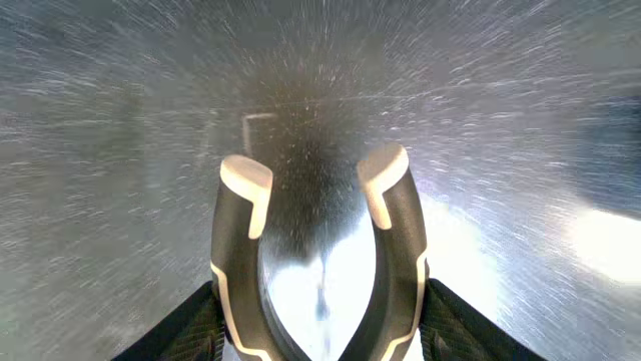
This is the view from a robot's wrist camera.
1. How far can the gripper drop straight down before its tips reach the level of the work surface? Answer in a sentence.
The tool tip's height over the work surface is 0.080m.
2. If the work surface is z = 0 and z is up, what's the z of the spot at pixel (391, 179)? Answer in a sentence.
Measured up from the work surface, the spot at pixel (391, 179) is at 0.098m.
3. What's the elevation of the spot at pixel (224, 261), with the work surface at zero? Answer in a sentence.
The spot at pixel (224, 261) is 0.096m above the work surface.
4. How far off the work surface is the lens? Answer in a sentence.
The camera is 0.173m above the work surface.
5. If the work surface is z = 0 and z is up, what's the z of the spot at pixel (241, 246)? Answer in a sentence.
Relative to the work surface, the height of the spot at pixel (241, 246) is 0.096m.
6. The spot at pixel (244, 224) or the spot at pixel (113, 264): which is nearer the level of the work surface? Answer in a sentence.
The one that's lower is the spot at pixel (113, 264).
